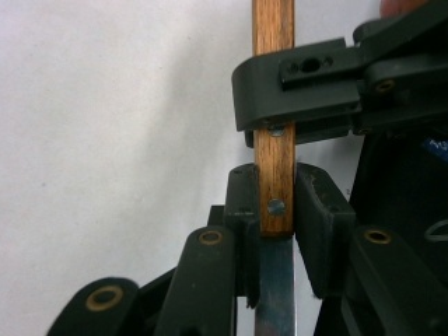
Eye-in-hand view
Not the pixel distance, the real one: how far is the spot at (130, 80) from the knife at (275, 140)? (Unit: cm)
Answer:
9.6
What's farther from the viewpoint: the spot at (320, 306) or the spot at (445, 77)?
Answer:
spot at (320, 306)
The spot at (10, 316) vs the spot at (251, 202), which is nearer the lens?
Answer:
spot at (251, 202)
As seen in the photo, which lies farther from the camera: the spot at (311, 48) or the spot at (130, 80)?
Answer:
spot at (130, 80)
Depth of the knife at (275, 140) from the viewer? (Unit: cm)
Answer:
8.9
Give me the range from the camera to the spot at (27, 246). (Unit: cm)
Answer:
13.6
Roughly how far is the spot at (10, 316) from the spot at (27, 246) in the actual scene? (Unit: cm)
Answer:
2.8
